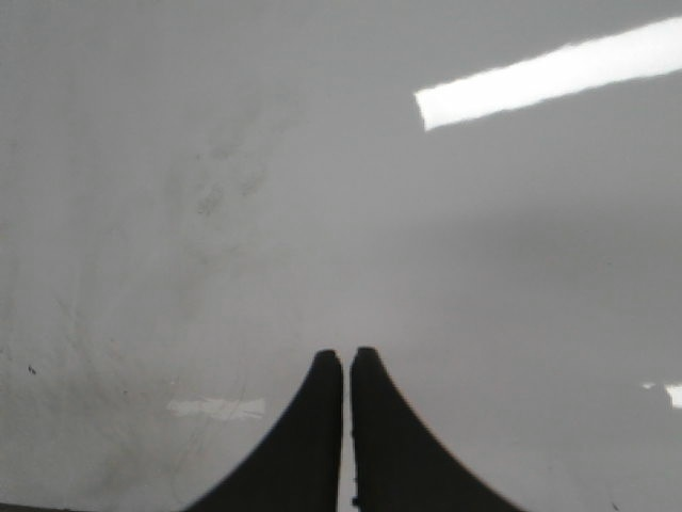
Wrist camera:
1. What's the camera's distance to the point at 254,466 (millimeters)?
Somewhere near 73 millimeters.
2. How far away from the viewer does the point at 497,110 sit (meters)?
The depth is 0.251 meters.
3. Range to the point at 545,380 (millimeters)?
228 millimeters, roughly.
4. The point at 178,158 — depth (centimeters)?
The camera is 32.5 centimeters from the point at 178,158.
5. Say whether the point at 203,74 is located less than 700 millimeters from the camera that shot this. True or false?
True
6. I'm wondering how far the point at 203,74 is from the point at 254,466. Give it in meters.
approx 0.298 meters
